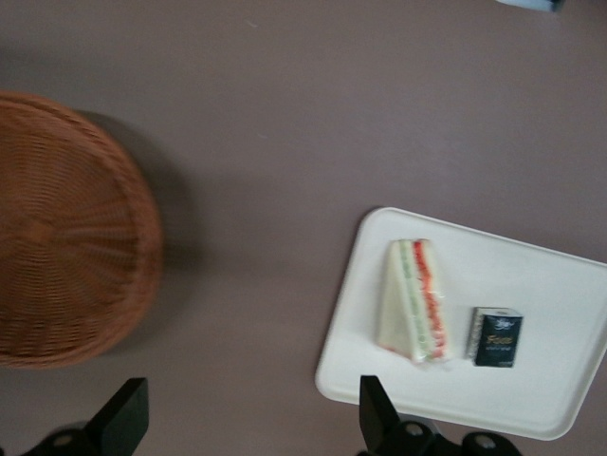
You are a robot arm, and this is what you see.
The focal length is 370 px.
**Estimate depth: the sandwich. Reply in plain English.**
Looks like 0.40 m.

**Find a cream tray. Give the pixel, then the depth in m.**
(560, 275), 0.47 m

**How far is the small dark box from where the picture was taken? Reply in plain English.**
It's roughly 0.45 m from the lens.

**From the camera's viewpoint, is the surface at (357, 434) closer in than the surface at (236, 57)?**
No

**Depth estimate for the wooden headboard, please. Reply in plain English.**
I can't find the wooden headboard in this picture.

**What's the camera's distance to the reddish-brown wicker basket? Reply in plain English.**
The depth is 0.41 m.

